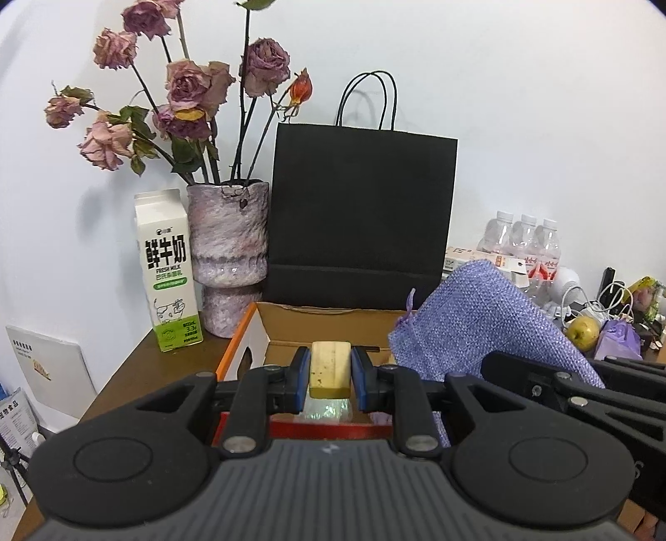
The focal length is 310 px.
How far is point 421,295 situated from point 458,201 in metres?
0.206

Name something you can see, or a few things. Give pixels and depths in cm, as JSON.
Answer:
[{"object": "yellow-green fruit", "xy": [582, 333], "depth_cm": 43.3}, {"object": "purple woven pouch", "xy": [478, 328], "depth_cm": 15.1}, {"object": "pale yellow block", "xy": [329, 366], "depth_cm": 12.8}, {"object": "open cardboard box", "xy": [333, 322], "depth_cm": 45.7}, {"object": "milk carton", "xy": [168, 270], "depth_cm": 39.1}, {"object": "black paper bag", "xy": [361, 212], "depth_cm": 41.9}]

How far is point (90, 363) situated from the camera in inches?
24.89

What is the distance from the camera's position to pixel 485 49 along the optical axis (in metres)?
0.416

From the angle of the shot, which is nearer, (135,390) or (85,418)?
(85,418)

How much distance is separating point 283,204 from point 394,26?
0.389m

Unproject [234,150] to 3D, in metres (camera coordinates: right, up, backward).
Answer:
(-0.168, 0.219, -0.487)

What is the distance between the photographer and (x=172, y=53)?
408mm

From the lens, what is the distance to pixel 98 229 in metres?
0.516

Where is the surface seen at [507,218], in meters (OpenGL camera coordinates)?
(0.322, 0.109, -0.499)

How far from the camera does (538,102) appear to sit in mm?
448

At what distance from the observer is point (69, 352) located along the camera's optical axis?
2.001 feet

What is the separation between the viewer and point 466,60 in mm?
427

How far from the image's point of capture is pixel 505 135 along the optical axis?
1.567ft

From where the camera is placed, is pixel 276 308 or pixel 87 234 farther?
pixel 87 234

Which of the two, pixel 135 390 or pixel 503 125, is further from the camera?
pixel 503 125

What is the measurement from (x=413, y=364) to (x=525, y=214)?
1.605ft

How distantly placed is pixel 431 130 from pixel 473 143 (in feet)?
0.281
